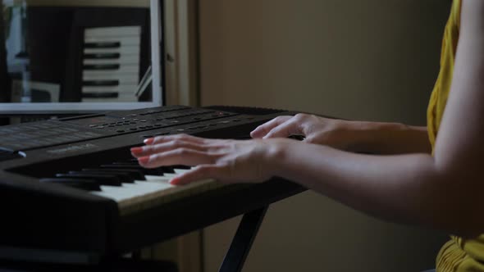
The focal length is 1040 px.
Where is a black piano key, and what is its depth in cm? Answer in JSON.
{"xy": [94, 177], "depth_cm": 124.0}
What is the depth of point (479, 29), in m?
1.215
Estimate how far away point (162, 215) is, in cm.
119.8
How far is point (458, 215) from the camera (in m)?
1.207
